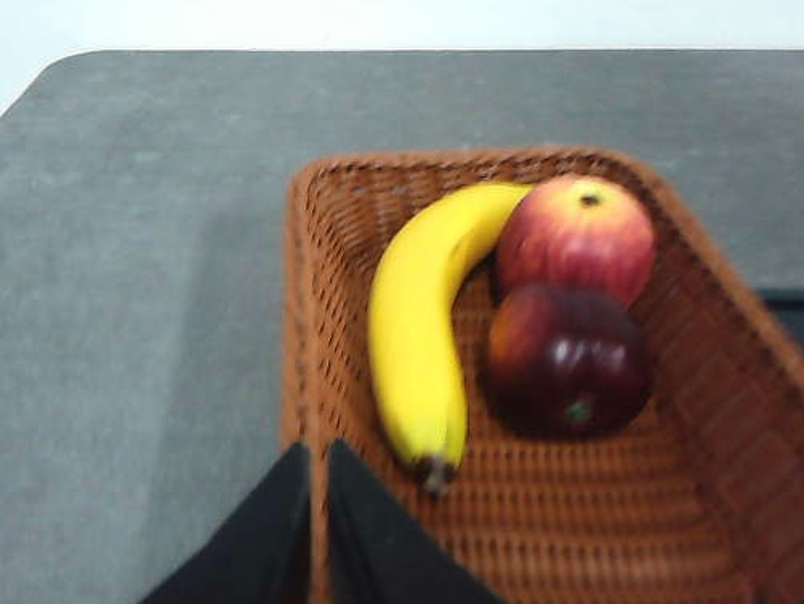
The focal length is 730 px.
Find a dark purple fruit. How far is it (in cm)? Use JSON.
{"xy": [567, 361], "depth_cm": 28.0}
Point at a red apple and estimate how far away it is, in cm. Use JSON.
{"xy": [577, 234], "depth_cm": 32.3}
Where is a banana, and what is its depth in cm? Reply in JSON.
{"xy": [414, 335], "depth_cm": 30.4}
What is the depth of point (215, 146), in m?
0.552
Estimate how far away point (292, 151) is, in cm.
54.7
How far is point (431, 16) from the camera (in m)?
0.699
